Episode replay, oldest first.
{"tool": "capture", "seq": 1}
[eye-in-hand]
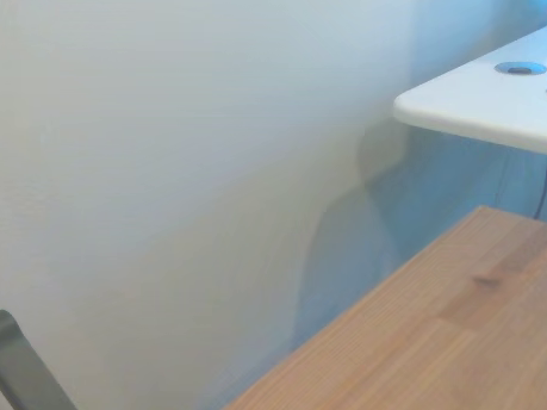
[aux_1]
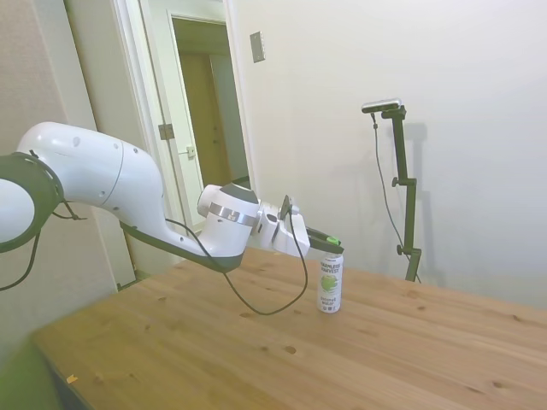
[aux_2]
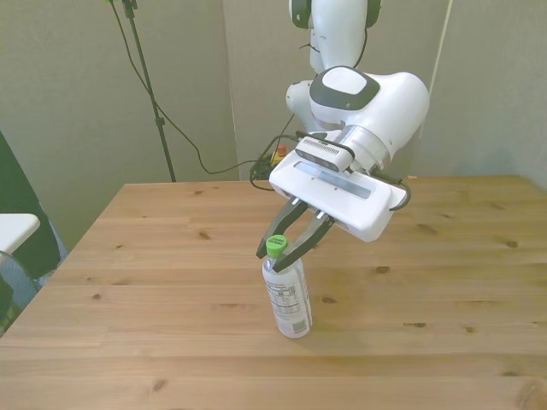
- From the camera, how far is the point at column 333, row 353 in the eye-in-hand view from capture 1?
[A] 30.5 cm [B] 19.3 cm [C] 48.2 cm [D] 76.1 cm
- [C]
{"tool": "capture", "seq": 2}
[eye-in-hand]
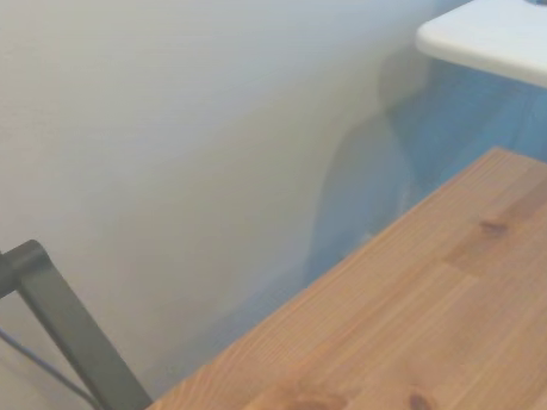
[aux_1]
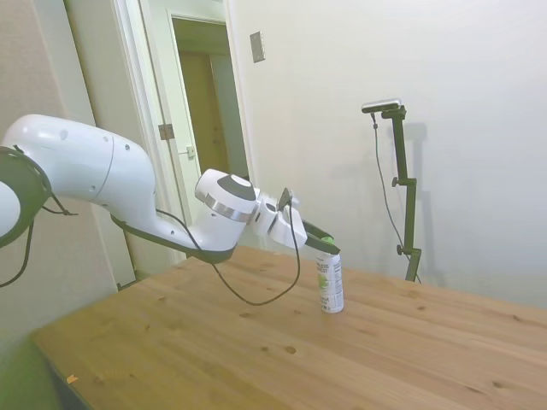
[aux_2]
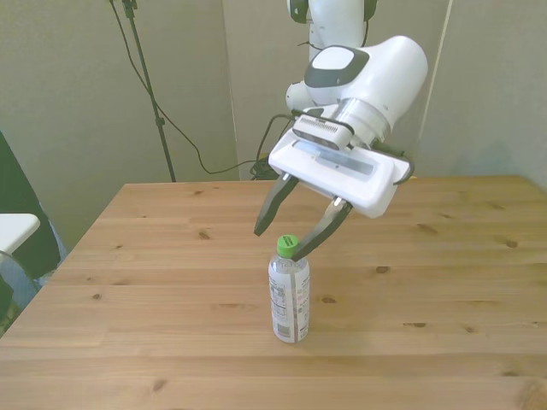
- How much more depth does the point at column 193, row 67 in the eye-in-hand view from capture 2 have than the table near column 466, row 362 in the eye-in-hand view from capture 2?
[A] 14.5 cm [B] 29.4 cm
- [B]
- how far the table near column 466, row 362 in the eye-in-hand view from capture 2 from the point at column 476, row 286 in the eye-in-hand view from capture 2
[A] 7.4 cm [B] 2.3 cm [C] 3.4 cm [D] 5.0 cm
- [A]
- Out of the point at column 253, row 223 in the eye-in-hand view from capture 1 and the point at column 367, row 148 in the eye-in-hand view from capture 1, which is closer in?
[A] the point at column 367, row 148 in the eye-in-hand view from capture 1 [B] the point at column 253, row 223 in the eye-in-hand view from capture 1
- [B]
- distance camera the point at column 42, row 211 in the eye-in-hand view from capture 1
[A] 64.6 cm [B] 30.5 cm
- [A]
